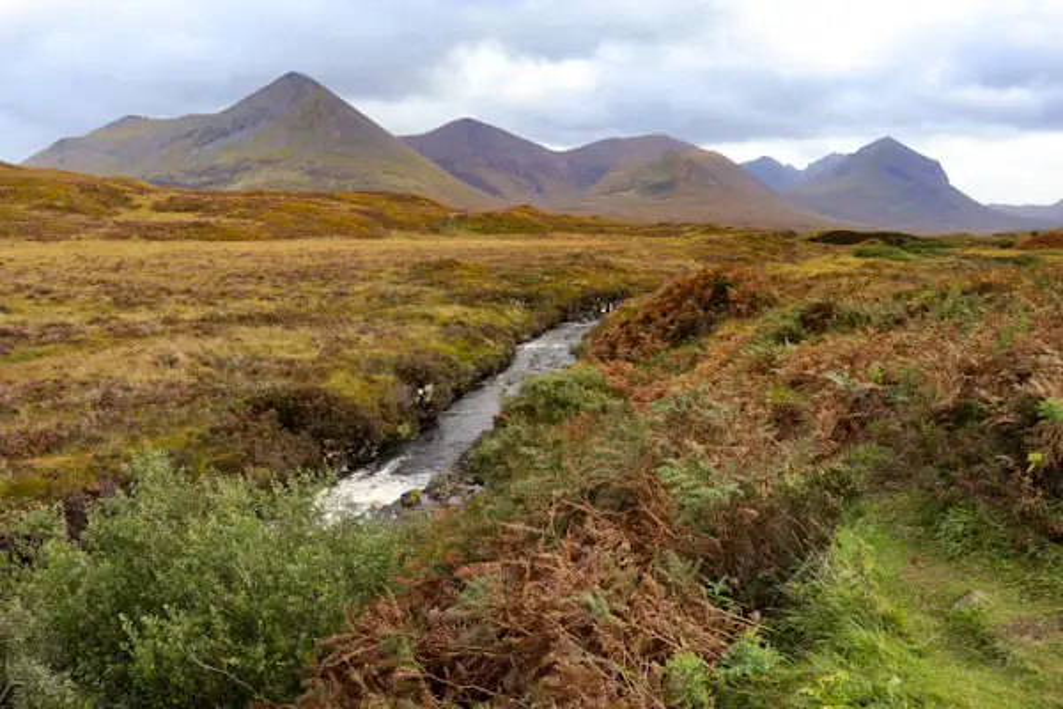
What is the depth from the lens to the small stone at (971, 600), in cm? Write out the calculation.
Opposite edges: (952, 605), (986, 597)
Real span across the line of sight ≈ 28.5 cm
Apparent span = √((986 - 952)² + (605 - 597)²) = 35 px
Focal length ≈ 680 px
Depth = focal length · real span / apparent span = 680 · 28.5 / 35 = 553.7 cm
